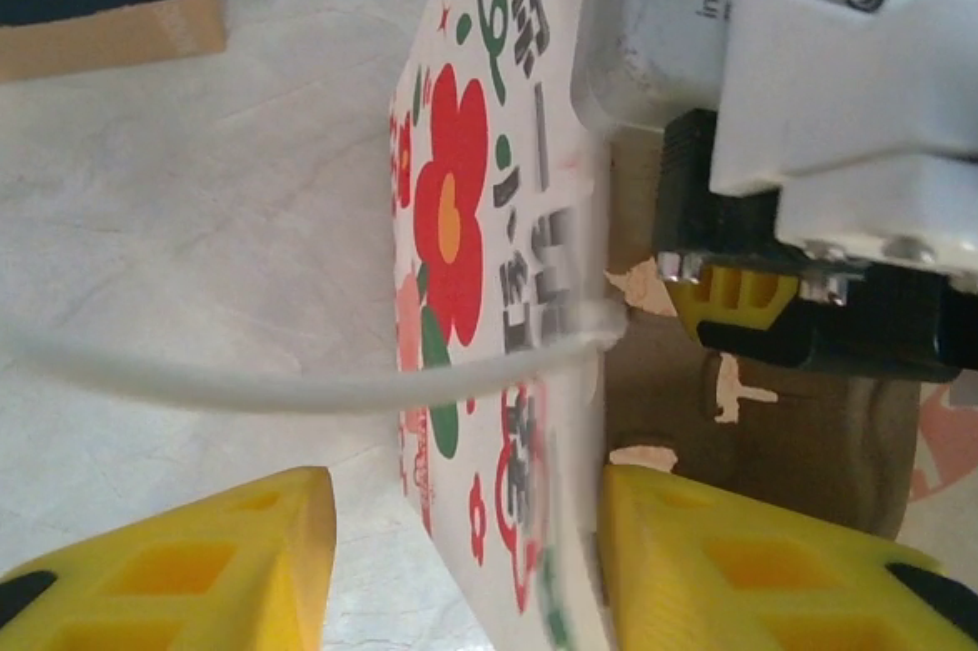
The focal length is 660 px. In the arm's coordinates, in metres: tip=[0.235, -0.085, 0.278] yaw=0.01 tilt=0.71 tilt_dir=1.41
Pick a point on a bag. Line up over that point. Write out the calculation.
Bag: at (778, 427)
Where the gripper would land: (390, 441)
Error right in the image ~ 0.097 m
Error up in the image ~ 0.008 m
Image right, in the arm's axes = (cos(yaw), sin(yaw)) = (cos(0.01), sin(0.01)) = (1.000, 0.010)
Image up, in the arm's axes = (-sin(yaw), cos(yaw)) = (-0.010, 1.000)
Move = error right * image right + error up * image up = 0.097 * (1.000, 0.010) + 0.008 * (-0.010, 1.000) = (0.097, 0.009) m
Target = tip + move = (0.235, -0.085) + (0.097, 0.009) = (0.332, -0.076) m
Length of the move = sqrt(0.097**2 + 0.009**2) = 0.097 m
Lined up already (within 0.02 m)? 0.097 >= 0.02, so no
